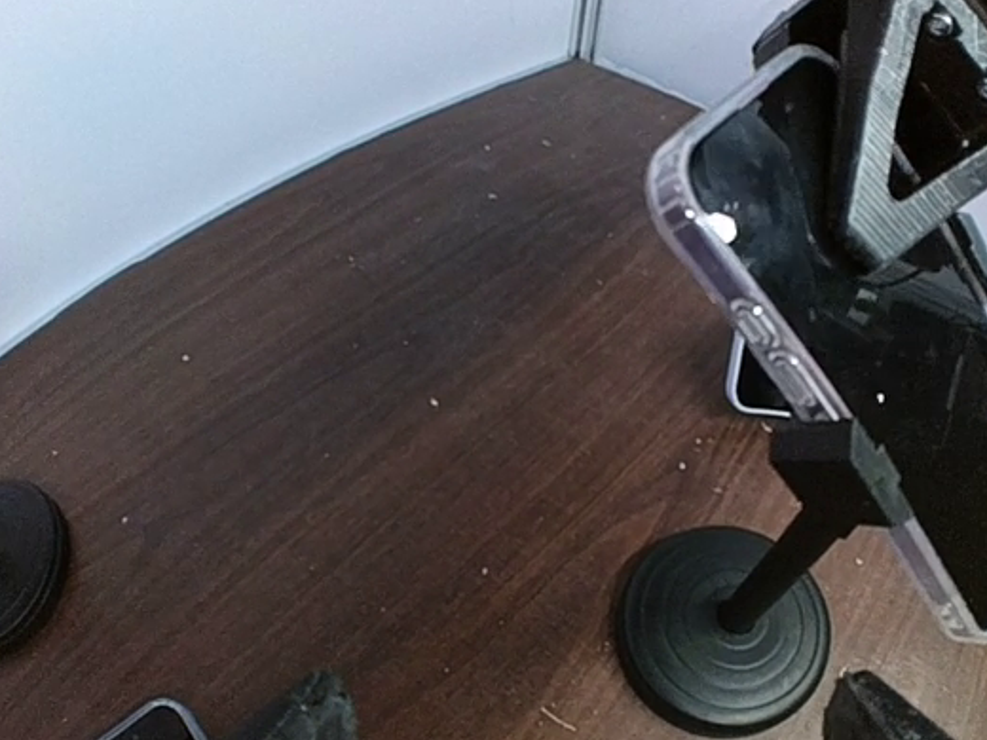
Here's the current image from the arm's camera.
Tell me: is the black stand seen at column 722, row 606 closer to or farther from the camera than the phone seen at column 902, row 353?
farther
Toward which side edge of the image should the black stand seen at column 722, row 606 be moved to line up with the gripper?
left
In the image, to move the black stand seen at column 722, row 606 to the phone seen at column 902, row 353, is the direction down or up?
up
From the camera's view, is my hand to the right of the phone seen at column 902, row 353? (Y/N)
N
